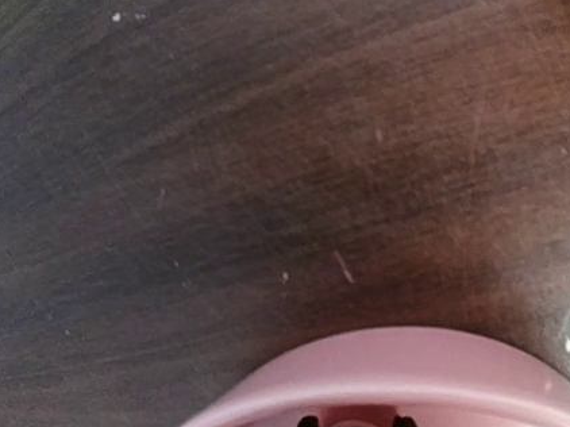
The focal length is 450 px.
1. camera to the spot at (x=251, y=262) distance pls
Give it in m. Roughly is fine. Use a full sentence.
Seen from the camera, the spot at (x=251, y=262) lies at a depth of 0.11 m.
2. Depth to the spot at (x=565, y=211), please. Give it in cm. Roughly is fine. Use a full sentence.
The z-distance from the camera to the spot at (x=565, y=211) is 9 cm.
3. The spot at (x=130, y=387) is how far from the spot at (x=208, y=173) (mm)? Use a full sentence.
The direct distance between the spot at (x=208, y=173) and the spot at (x=130, y=387) works out to 70 mm.
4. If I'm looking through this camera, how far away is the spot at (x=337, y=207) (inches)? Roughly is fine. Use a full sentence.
Along the camera's viewing axis, the spot at (x=337, y=207) is 4 in out.
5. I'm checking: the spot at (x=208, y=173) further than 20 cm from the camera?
no
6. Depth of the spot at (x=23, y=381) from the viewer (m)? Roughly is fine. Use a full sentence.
In camera coordinates, the spot at (x=23, y=381) has a depth of 0.14 m.
